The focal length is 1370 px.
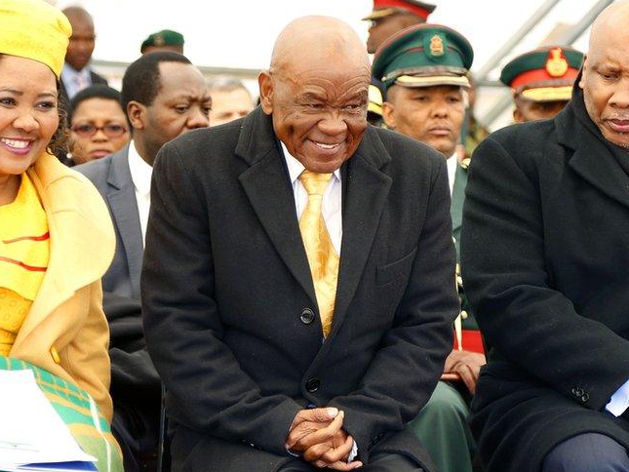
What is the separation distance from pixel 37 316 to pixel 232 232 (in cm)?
62

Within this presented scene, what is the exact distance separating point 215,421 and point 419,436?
41.5 inches

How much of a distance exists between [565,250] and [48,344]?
163cm

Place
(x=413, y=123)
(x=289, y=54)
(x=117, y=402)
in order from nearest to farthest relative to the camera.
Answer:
(x=289, y=54) < (x=117, y=402) < (x=413, y=123)

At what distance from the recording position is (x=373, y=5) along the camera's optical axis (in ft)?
28.0

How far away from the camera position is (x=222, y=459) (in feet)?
12.7

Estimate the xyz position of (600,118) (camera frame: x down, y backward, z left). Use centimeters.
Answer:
(-38, -442, -92)

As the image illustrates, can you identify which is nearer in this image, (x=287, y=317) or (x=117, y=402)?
(x=287, y=317)

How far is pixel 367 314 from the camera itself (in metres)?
4.06

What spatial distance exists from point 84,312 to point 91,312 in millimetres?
133

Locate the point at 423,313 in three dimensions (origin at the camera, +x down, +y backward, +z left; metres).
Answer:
(0.23, -4.14, -0.33)

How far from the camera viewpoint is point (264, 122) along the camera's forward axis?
4.16m

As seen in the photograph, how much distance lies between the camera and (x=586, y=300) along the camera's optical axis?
435 cm

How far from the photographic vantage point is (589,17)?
9.16m

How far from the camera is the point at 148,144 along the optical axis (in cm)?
601

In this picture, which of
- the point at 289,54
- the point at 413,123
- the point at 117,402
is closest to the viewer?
the point at 289,54

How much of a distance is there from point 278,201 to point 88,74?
4358mm

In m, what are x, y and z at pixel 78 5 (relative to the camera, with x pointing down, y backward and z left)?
(-1.40, -8.27, 1.43)

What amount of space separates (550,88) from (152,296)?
3394mm

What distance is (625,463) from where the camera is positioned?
12.8ft

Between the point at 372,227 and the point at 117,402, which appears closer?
the point at 372,227

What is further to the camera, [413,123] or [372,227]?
[413,123]

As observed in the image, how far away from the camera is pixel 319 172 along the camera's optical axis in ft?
13.4
